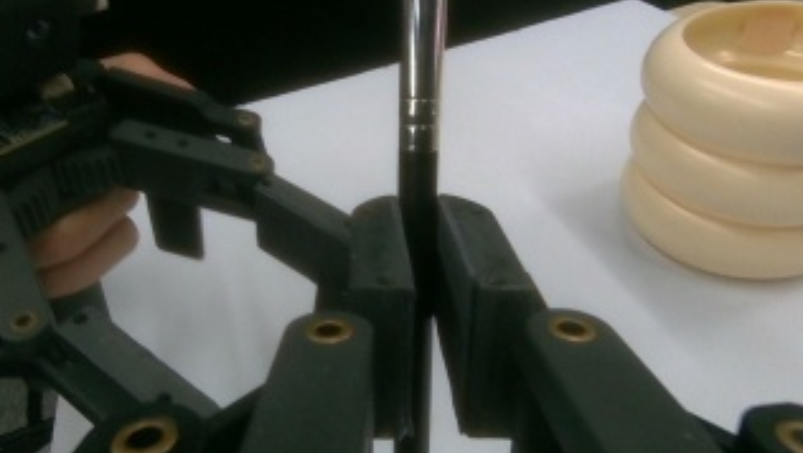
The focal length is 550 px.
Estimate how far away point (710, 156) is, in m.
0.23
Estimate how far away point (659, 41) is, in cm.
24.7
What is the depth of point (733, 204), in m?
0.23
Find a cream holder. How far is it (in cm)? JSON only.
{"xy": [768, 120], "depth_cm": 20.5}
